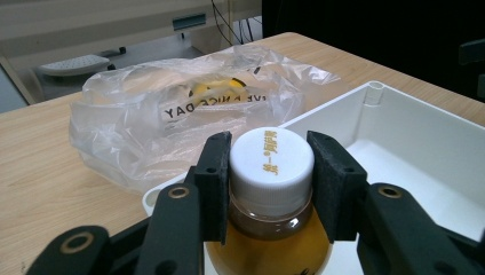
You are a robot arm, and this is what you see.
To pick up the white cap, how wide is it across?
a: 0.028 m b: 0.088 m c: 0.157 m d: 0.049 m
a: 0.028 m
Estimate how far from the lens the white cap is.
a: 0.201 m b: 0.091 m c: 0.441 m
b: 0.091 m
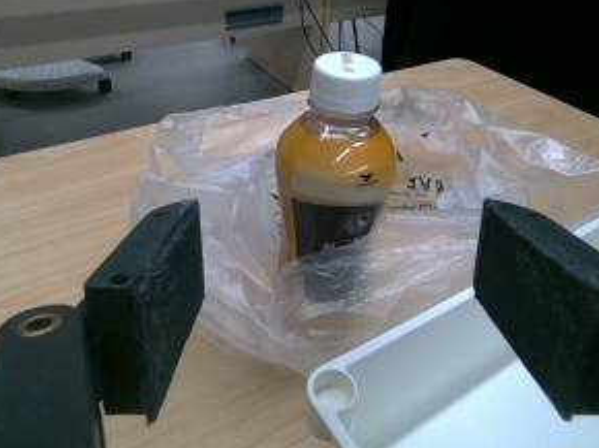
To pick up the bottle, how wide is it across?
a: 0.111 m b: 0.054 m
b: 0.054 m
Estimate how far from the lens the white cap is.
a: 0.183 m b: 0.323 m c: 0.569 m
a: 0.183 m
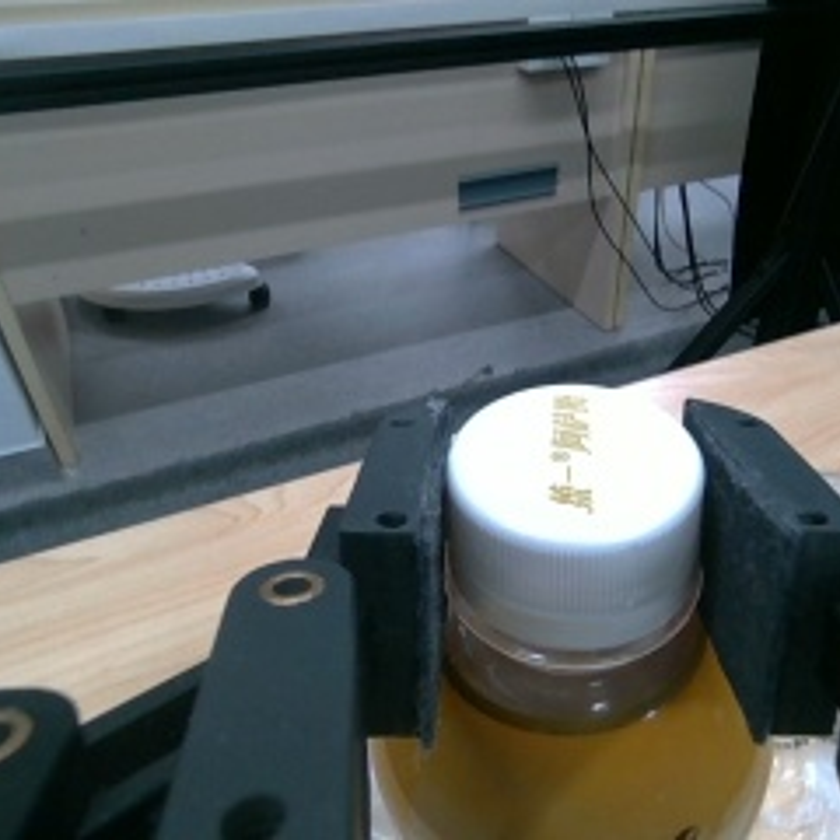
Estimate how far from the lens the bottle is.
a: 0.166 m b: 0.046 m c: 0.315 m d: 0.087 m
d: 0.087 m
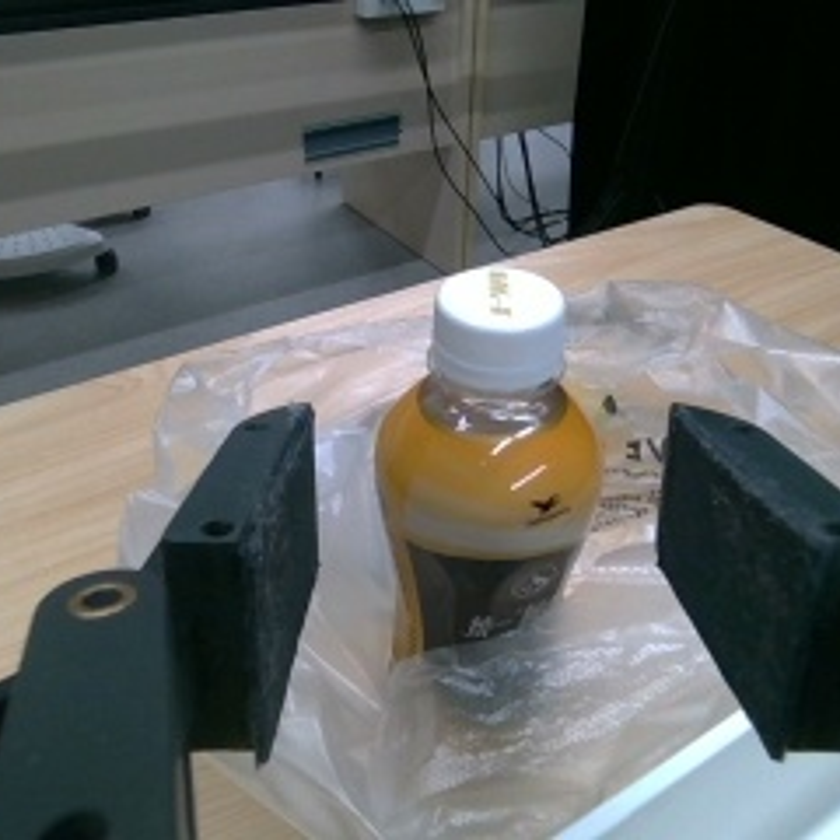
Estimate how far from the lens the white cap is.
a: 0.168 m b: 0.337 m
a: 0.168 m
